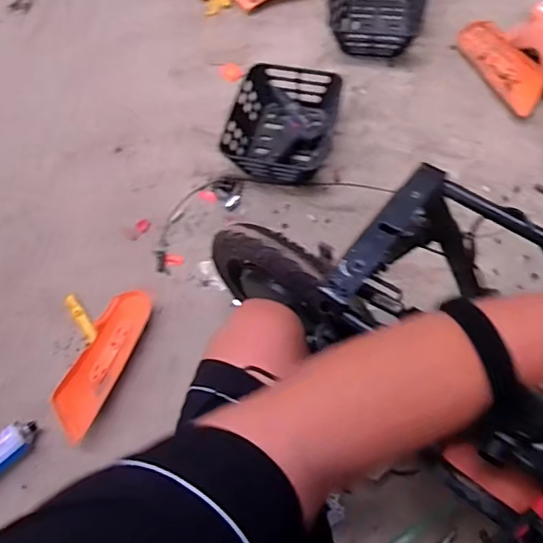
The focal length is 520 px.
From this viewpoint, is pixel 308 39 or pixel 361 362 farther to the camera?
pixel 308 39

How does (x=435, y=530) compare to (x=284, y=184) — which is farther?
(x=284, y=184)

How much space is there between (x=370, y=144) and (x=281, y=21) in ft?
1.928

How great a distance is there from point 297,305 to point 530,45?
1.142 meters

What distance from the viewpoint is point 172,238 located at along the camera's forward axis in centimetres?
136.1

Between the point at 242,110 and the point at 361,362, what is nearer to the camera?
the point at 361,362

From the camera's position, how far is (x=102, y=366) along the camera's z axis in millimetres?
1195

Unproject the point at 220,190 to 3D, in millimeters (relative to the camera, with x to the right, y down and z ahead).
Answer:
(-140, -225, 1431)

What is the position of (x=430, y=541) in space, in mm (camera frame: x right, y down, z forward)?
(313, 530, 1034)

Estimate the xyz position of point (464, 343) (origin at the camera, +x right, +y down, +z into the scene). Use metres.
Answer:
(0.118, 0.044, 0.319)

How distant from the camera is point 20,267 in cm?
137.3

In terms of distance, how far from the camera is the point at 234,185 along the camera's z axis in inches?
56.43

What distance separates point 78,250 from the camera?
4.626 ft

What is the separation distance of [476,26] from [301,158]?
0.729 metres

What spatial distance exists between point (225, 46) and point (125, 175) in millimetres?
615

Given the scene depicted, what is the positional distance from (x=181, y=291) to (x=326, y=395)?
1.029 m

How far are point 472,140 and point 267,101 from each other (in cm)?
59.5

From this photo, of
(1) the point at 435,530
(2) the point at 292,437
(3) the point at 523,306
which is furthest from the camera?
(1) the point at 435,530

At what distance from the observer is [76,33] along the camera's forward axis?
1777 mm

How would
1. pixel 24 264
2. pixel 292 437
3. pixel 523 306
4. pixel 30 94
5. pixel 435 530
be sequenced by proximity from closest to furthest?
1. pixel 292 437
2. pixel 523 306
3. pixel 435 530
4. pixel 24 264
5. pixel 30 94

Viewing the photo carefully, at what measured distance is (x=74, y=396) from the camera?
45.55 inches

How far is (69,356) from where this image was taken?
1243 millimetres

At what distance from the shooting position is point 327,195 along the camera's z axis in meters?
1.403
